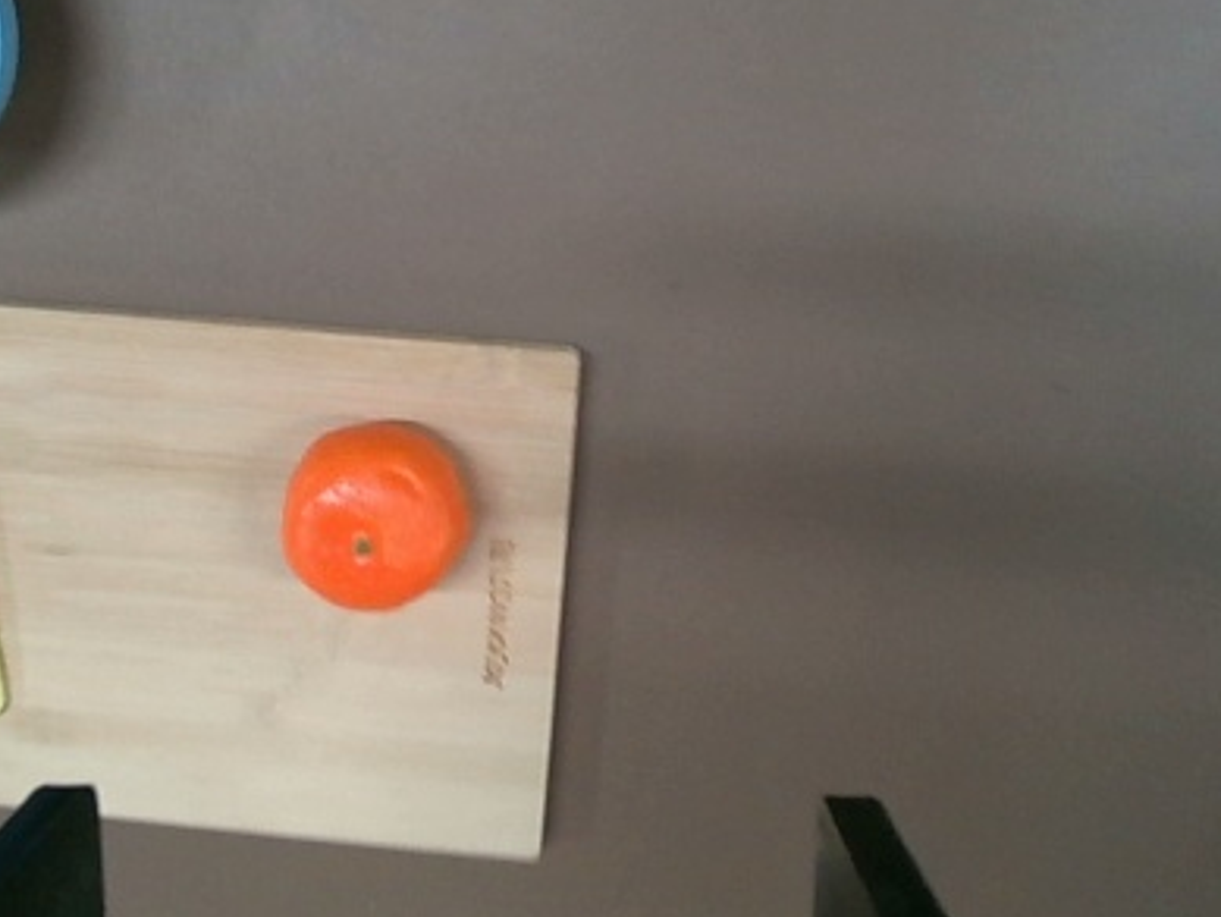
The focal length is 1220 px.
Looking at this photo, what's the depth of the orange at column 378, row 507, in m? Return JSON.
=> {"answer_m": 0.468}
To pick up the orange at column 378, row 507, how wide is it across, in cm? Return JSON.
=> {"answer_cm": 7.4}
